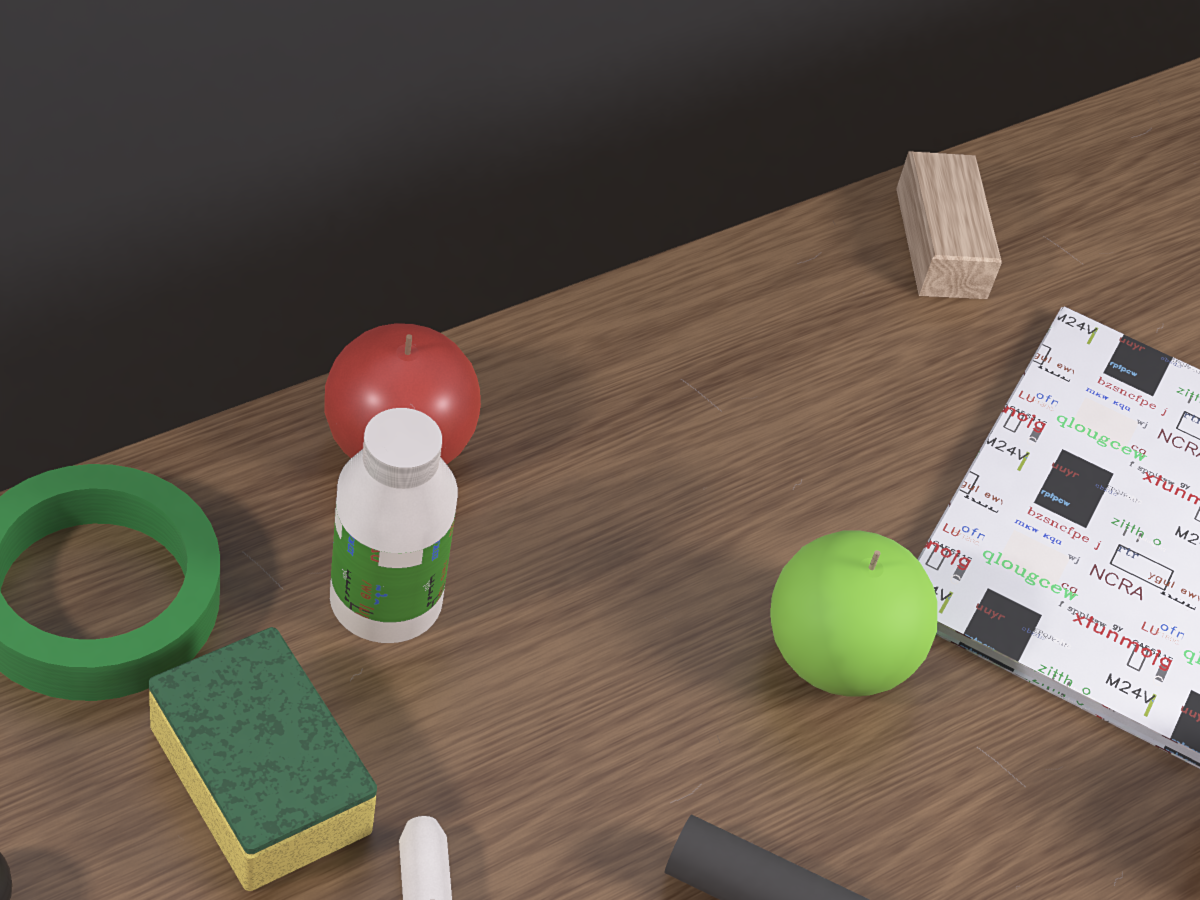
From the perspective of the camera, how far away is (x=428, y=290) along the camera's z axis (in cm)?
147.2

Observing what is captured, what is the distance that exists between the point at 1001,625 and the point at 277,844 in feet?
1.087

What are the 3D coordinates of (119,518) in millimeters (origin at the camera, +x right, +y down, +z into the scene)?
(-203, 29, 929)

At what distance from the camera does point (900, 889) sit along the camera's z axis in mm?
872

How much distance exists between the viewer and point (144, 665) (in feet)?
2.853

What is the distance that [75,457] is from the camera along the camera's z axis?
4.575 feet

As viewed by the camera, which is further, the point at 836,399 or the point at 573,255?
the point at 573,255

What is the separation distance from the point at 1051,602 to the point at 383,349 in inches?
12.27

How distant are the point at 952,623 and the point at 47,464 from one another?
66.7cm

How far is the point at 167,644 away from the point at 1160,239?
566 millimetres

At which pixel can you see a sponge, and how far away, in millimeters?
(261, 757), 830 millimeters

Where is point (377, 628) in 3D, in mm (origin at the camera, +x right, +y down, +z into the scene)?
(-92, 74, 905)

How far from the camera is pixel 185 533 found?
2.969 feet

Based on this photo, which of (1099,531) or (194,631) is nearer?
(194,631)

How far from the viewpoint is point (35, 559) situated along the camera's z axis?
0.916 meters

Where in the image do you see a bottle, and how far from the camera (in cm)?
(393, 529), 85.6 cm

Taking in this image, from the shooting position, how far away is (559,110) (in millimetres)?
1410

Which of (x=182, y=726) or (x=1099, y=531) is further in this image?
(x=1099, y=531)

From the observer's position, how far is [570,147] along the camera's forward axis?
144.5 cm
